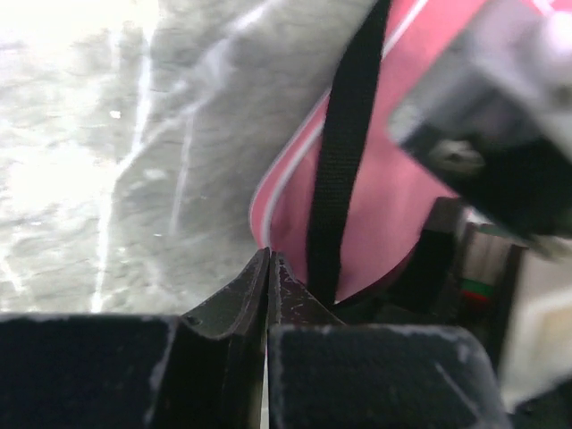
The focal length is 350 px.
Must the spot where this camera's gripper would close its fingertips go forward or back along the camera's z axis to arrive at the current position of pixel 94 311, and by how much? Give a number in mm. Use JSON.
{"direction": "forward", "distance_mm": 25}

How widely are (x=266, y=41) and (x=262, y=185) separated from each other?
61 mm

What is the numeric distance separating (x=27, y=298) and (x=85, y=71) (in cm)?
10.8

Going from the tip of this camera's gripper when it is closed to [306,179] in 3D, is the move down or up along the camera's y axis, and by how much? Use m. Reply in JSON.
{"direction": "up", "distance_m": 0.034}

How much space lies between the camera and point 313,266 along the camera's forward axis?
0.531ft

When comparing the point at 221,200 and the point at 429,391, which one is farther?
the point at 221,200

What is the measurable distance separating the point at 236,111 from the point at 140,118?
4.0 cm

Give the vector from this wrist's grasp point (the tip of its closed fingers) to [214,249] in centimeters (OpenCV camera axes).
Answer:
(-3.0, -0.1, 3.2)

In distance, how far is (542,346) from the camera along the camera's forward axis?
0.319ft

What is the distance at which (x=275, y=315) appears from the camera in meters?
0.081

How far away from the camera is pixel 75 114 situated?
0.451ft

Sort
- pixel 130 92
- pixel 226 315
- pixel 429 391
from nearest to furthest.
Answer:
pixel 429 391 → pixel 226 315 → pixel 130 92

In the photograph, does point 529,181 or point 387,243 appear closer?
point 529,181

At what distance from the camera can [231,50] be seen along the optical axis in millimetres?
145

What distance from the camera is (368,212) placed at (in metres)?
0.164

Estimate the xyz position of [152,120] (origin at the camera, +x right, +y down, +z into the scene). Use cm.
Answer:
(-5.6, -4.1, 14.7)

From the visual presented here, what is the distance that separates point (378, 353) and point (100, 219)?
15.6 cm

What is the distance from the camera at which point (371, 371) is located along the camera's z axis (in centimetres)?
3.1

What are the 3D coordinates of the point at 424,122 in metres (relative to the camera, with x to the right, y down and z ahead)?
(0.023, -0.016, 0.058)

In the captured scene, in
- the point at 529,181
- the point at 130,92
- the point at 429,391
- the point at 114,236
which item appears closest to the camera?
the point at 429,391

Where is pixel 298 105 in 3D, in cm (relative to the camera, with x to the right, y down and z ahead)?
(0.7, -5.2, 16.3)

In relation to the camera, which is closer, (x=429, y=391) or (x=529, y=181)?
(x=429, y=391)

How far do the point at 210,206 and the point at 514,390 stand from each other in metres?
0.135

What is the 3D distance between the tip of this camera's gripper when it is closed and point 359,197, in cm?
4.9

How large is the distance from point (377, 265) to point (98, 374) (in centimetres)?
15.6

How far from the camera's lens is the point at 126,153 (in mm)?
149

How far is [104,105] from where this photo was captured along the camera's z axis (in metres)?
0.139
